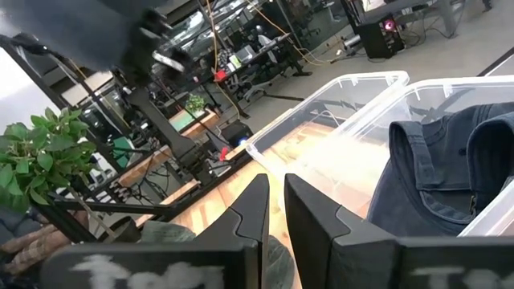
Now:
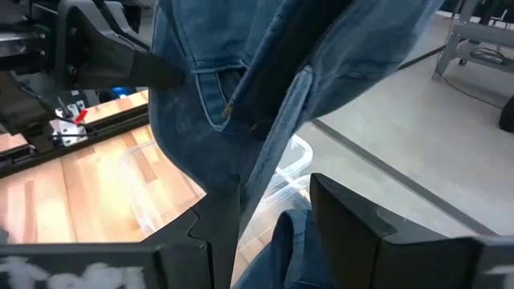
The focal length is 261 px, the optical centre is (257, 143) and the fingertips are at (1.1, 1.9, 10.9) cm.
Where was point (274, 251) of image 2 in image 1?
[396, 163]
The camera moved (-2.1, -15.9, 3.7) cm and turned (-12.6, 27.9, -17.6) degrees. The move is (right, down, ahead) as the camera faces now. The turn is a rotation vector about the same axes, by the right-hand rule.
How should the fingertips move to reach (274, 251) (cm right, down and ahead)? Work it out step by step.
Same point in image 1: (396, 163)
Lens distortion: small
Without the rotation = (396, 163) rotated by (12.6, -27.9, 17.6) degrees = (256, 124)
Parallax in y = 124 - 251 = -127 px
Pixels from centre = 124 - 143 = -19 px
Depth = (focal length * move down - pixels from centre * move ahead) / parallax = (261 * (-15.9) - (-19) * 3.7) / (-127) = (-4149.9 - (-70.3)) / (-127) = -4079.6 / (-127) = 32.1 cm
Right of the camera = (x - centre x) * depth / focal length = (274 - 257) * 32.1 / 261 = 2.1 cm
Down from the camera = (y - centre y) * depth / focal length = (251 - 143) * 32.1 / 261 = 13.3 cm
From the fingertips = (right, down, depth) - fingertips = (2.1, 13.3, 32.1) - (1.1, 1.9, 10.9) = (1.0, 11.4, 21.2) cm
Would closing now pinch that exact spot? no
